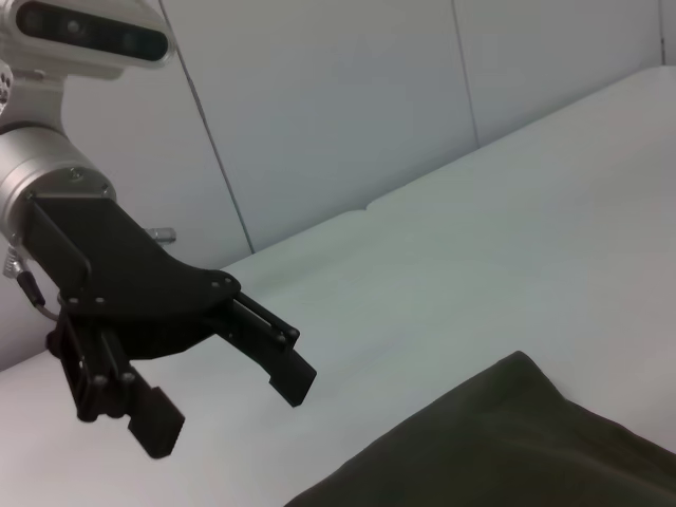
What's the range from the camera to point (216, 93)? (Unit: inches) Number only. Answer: 31.1
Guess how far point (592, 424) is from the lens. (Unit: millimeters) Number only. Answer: 407
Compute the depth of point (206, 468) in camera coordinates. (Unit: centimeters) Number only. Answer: 47.5
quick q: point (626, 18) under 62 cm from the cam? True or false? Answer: false
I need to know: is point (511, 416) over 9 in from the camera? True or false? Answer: true
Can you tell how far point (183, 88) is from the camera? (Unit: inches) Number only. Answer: 30.3
